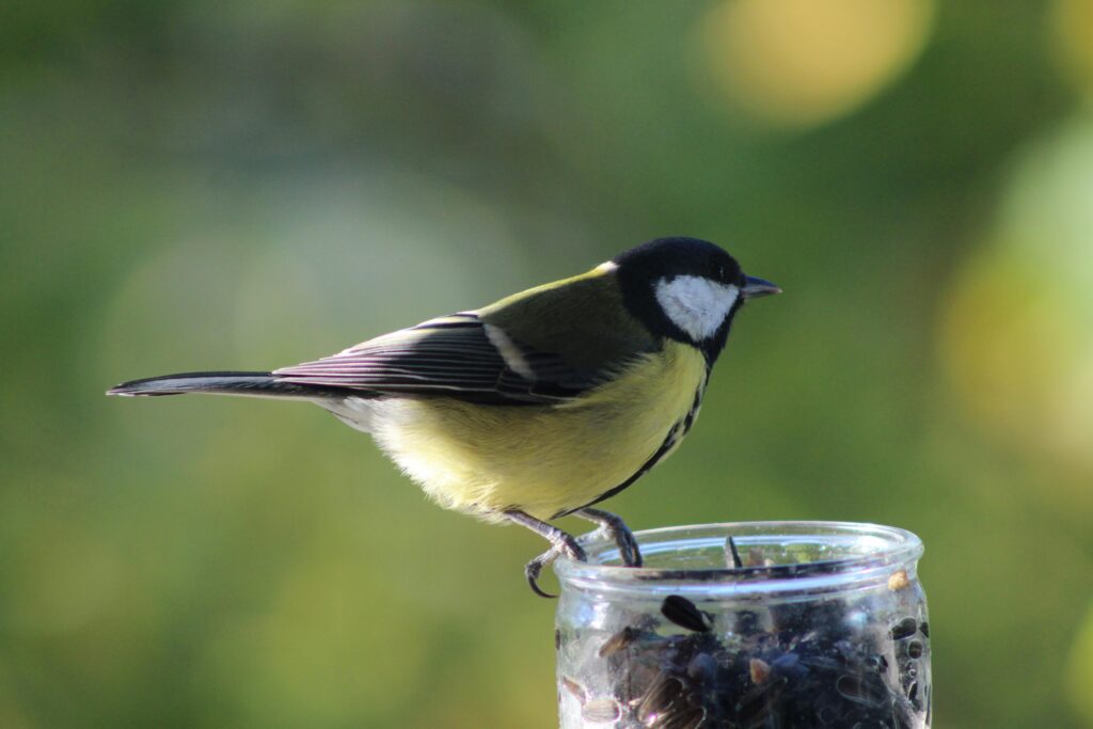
How long is the bird @ (534, 391) in actual size? -> 15.3 centimeters
How long is the jar rim @ (747, 581) in actual size? -> 6.6 centimeters
